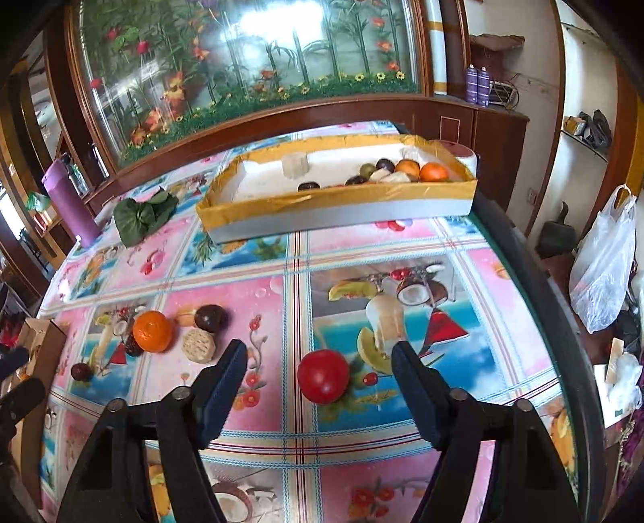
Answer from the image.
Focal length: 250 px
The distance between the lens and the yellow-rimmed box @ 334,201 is 21.5 centimetres.
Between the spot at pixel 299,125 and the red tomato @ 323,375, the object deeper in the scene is the spot at pixel 299,125.
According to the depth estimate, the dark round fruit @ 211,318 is 16.7 centimetres from the camera.
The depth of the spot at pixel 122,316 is 21.0 centimetres.
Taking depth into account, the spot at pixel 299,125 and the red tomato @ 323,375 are 116.9 centimetres apart.
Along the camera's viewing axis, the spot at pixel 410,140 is 32.9 centimetres out.
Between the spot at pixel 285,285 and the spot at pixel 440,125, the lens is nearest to the spot at pixel 285,285.
